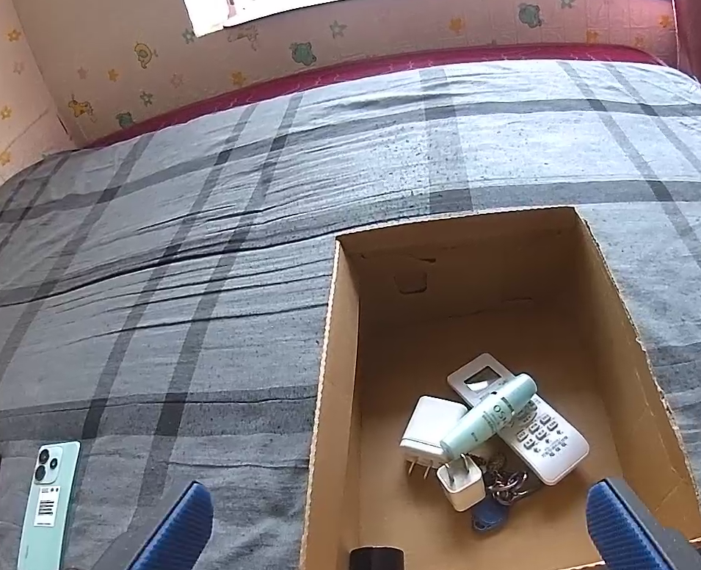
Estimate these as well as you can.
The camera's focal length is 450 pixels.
Question: I want to know how far the white square charger plug at (426, 425) is from the camera. Round it.
Answer: Somewhere near 34 cm.

Question: The point at (318, 185) — depth? Round it.
Answer: 71 cm from the camera.

Question: Find the short black cylinder and give the pixel.
Answer: (376, 566)

Question: Tell me the distance from the viewpoint to the smaller white charger cube. Round it.
Answer: 29 cm or so.

